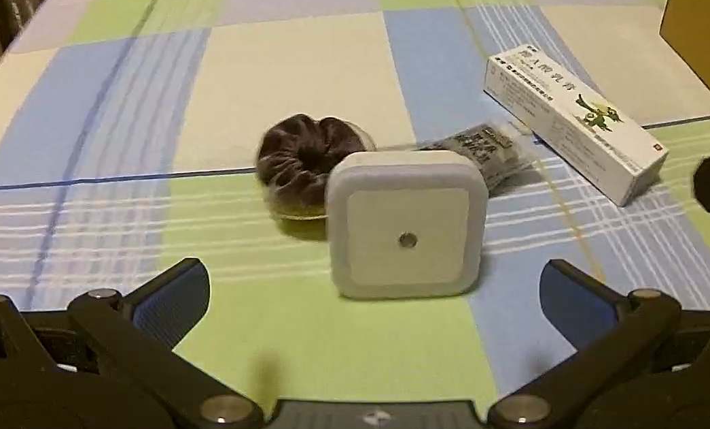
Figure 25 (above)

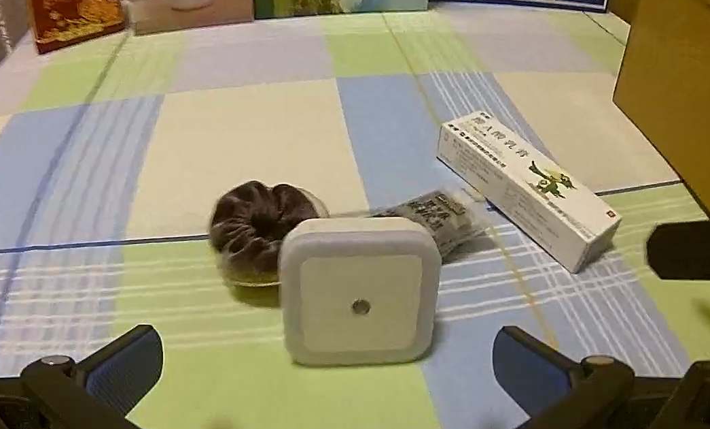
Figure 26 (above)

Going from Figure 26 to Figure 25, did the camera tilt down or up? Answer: down
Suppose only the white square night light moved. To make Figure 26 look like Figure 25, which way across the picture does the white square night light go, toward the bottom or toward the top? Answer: toward the top
